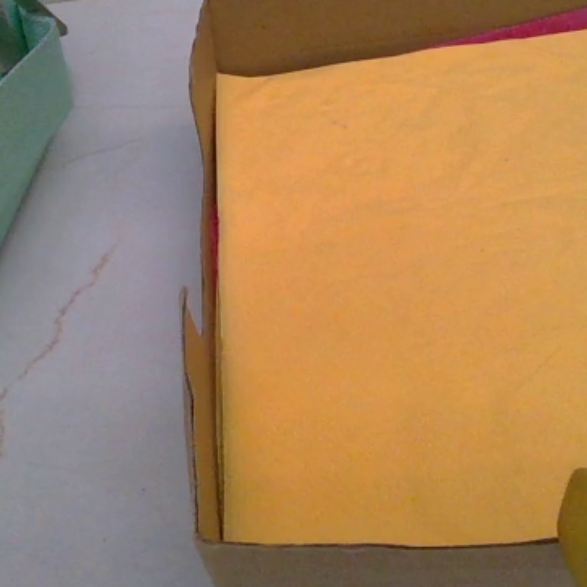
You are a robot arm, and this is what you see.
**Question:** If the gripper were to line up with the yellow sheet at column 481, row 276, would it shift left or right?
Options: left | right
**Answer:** right

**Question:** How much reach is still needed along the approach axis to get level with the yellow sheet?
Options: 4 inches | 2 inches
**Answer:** 4 inches

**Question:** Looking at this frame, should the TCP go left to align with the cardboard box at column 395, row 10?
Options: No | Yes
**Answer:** No

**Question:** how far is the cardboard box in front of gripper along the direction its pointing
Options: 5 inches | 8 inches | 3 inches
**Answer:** 8 inches

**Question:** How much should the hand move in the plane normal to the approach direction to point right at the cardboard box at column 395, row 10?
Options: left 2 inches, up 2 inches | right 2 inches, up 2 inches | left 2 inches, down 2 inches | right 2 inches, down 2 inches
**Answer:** right 2 inches, up 2 inches

